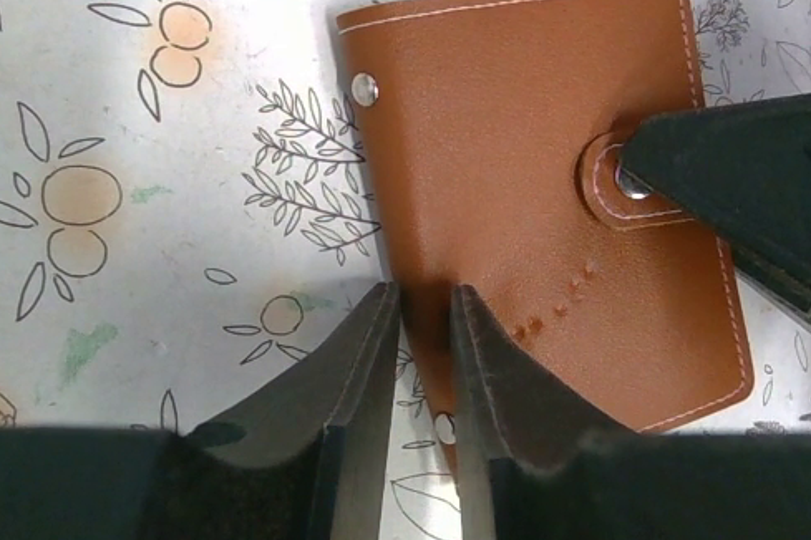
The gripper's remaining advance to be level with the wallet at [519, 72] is 4 cm.
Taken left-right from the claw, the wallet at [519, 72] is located 2 cm right.
